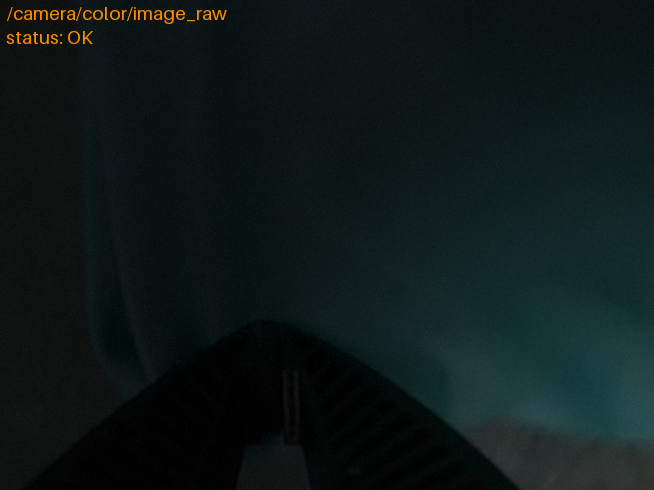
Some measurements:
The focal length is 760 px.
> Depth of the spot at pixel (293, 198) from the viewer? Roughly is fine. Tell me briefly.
Somewhere near 5 inches.
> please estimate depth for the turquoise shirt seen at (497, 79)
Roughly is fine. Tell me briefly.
I'd say 5 inches.
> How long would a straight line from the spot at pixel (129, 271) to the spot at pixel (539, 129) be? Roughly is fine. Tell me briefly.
3 inches or so.
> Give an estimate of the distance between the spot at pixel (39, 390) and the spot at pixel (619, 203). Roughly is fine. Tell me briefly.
I get 4 inches.
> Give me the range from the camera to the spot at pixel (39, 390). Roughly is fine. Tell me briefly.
That's 6 inches.
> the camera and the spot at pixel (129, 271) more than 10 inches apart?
nope
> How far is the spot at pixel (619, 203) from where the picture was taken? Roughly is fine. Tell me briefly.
5 inches, roughly.
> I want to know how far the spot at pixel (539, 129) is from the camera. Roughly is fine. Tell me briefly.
Its depth is about 5 inches.
